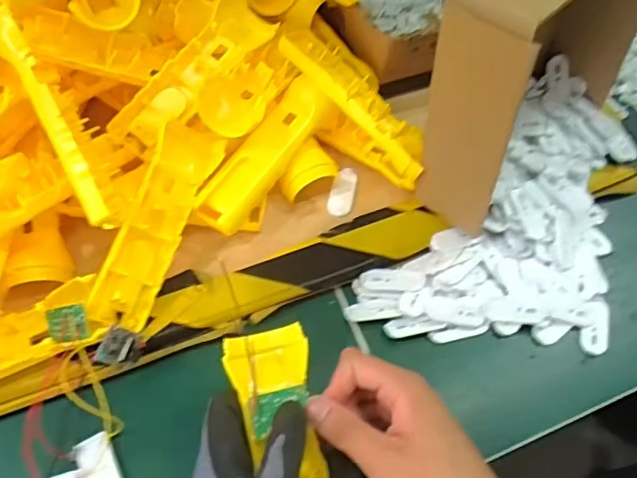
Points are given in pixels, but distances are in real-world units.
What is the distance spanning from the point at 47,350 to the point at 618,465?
1004 mm

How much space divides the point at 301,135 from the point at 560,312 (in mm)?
255

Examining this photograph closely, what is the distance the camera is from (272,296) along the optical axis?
42.7 cm

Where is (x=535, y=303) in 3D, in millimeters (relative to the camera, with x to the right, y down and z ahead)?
(172, 51, 423)

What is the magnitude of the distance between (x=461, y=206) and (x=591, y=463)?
2.800 feet

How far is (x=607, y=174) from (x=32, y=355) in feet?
1.635

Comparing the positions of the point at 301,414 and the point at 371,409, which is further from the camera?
the point at 371,409

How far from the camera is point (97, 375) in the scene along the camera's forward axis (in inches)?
14.34

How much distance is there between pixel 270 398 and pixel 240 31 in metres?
0.305

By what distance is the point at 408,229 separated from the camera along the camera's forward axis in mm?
448

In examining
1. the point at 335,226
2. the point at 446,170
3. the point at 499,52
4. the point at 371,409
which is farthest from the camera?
the point at 335,226

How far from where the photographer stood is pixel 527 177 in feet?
1.491

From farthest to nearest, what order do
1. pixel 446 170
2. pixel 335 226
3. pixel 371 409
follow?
pixel 335 226, pixel 446 170, pixel 371 409

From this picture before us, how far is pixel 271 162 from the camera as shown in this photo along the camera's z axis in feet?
1.451

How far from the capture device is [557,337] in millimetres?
419

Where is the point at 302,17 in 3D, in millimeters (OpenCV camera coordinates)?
(-15, -208, 508)

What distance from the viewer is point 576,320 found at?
1.392ft

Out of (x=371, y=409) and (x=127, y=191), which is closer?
(x=371, y=409)

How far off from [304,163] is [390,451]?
9.58 inches

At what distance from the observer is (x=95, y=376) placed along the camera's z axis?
0.363 metres

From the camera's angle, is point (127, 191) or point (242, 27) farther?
point (242, 27)

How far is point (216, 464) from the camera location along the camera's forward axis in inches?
12.29

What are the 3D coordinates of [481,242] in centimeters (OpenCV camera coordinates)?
(13.7, 0.3, 44.9)
